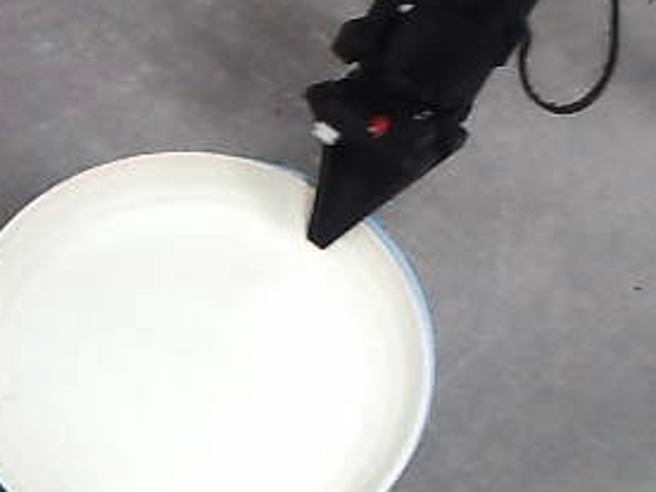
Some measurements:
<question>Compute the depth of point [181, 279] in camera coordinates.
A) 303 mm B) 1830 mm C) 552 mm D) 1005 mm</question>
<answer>C</answer>
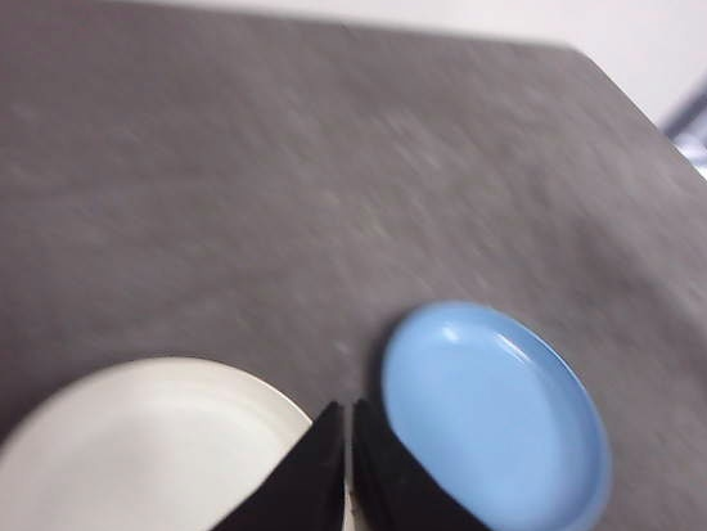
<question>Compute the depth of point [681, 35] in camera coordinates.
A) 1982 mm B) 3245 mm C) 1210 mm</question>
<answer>C</answer>
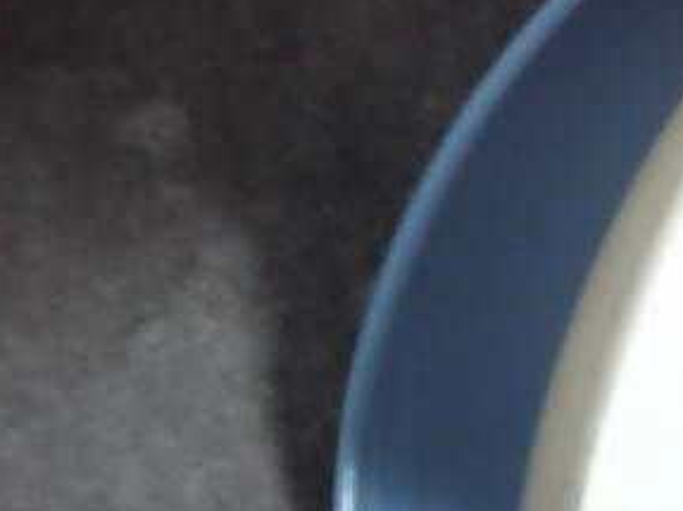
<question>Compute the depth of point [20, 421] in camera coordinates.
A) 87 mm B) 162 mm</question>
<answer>B</answer>
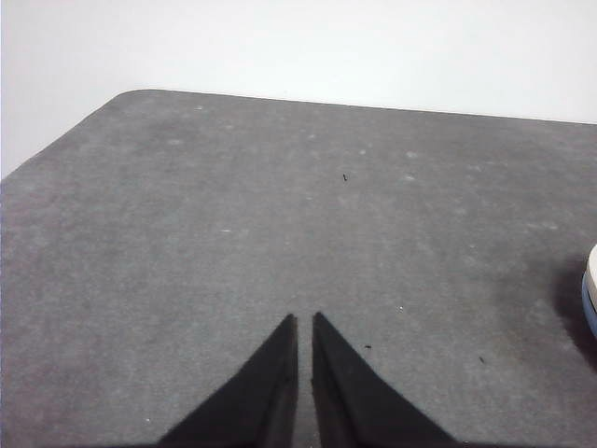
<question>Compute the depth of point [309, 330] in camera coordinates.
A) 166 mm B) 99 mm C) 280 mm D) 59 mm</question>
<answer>C</answer>
